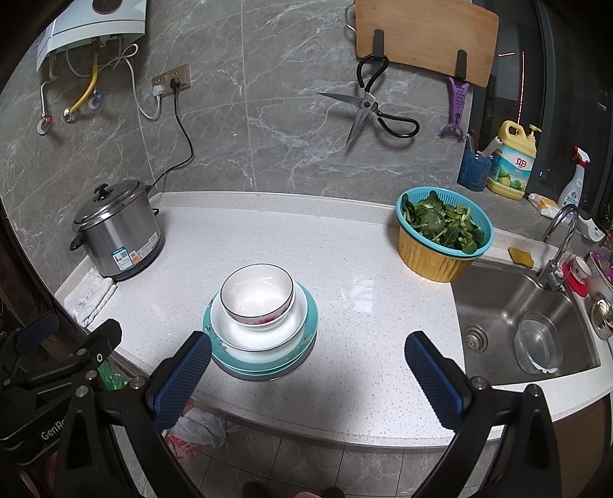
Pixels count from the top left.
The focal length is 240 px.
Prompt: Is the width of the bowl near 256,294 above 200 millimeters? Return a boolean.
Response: False

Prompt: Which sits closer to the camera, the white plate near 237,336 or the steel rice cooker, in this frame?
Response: The white plate.

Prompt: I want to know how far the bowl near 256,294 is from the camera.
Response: Approximately 406 millimeters.

